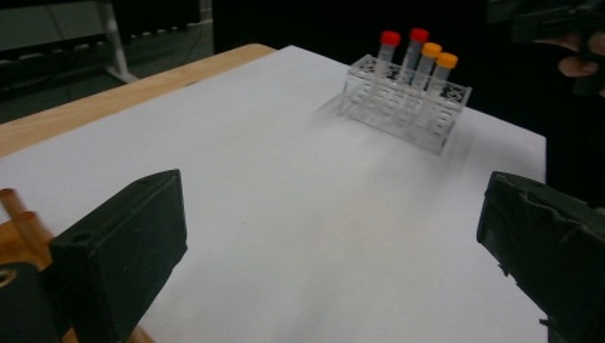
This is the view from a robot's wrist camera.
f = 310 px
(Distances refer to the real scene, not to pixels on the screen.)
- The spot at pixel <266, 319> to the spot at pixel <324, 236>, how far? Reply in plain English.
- Around 93 mm.
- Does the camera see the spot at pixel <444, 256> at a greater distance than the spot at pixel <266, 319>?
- yes
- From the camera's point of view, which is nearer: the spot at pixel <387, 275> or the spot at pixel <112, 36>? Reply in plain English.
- Looks like the spot at pixel <387, 275>.
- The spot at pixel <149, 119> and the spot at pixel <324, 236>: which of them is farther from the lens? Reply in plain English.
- That would be the spot at pixel <149, 119>.
